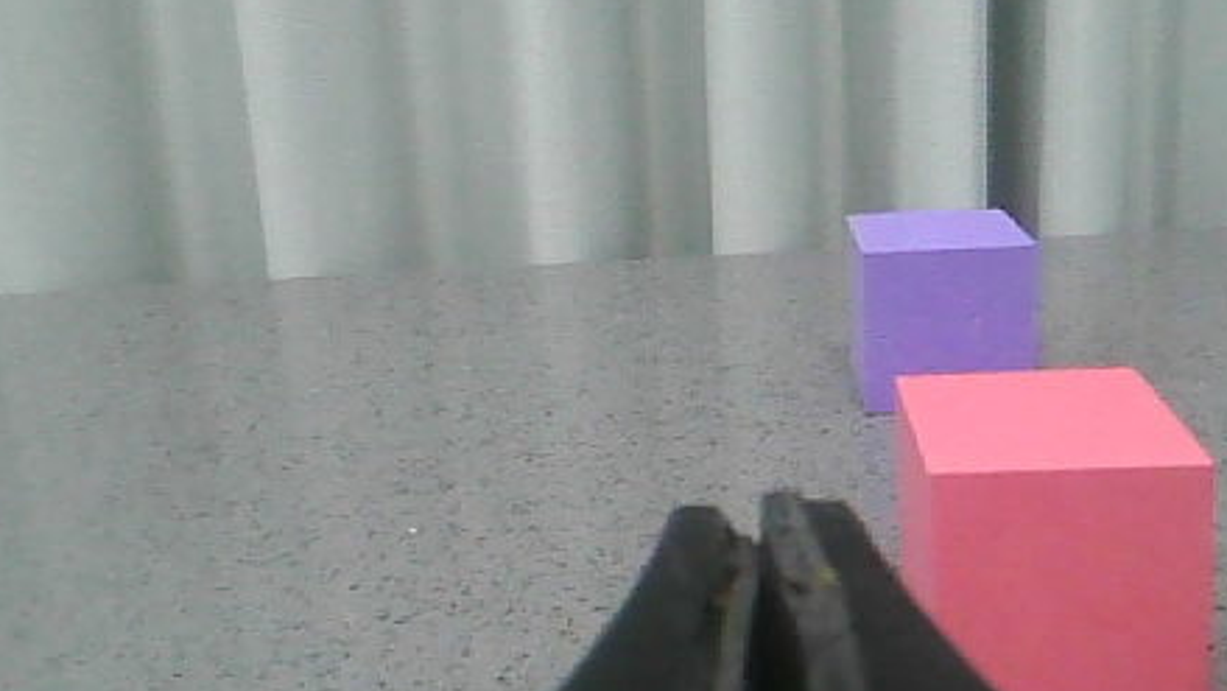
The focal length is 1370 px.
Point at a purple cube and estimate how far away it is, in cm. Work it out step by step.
Pixel: (946, 306)
Edges: (854, 313), (1042, 305)
Apparent size = √((1042 - 854)² + (313 - 305)²) = 188 px
True size ≈ 6.6 cm
Distance = focal length · true size / apparent size = 1370 · 6.6 / 188 = 48.1 cm
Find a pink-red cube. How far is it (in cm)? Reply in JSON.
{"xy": [1057, 544], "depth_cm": 29.1}
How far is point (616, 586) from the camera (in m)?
0.375
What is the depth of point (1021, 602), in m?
0.296
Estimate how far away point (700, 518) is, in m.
0.115
